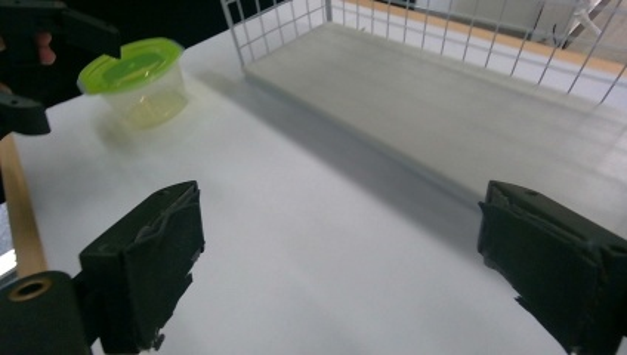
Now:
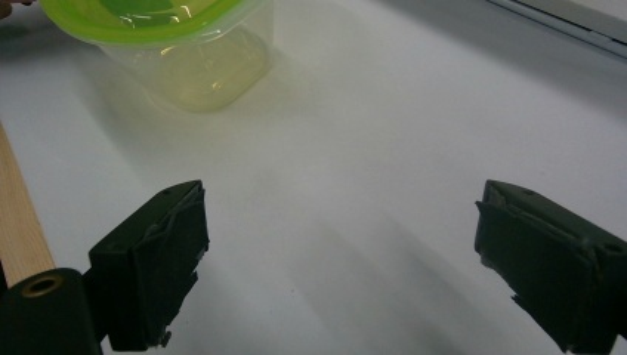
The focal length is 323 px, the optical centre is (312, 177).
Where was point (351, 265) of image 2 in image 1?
out of view
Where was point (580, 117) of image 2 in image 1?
[503, 298]
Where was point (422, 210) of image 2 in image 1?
out of view
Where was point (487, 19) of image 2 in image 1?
[433, 201]
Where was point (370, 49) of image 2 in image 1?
[343, 228]
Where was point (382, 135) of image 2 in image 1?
[350, 312]
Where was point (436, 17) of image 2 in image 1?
[395, 197]
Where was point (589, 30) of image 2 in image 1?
hidden
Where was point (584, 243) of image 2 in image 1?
on the gripper
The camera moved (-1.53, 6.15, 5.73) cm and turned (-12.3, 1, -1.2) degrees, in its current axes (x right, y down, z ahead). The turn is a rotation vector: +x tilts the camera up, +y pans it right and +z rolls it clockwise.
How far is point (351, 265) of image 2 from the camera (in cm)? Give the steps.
Same point in image 1: out of view, so can't triangulate
Depth: about 12.9 cm
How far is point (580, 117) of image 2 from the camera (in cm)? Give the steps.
Same point in image 1: (503, 298)
Lens distortion: small
Without the rotation = (503, 298) rotated by (12.3, -1, 1.2) degrees = (484, 227)
Disparity in y = 227 - 117 = 110 px
Pixels from centre = 227 - 177 = 50 px
Depth = (focal length * move down - pixels from centre * move ahead) / disparity = (323 * 6.15 - 50 * 5.73) / 110 = (1986.45 - 286.5) / 110 = 1699.95 / 110 = 15.5 cm
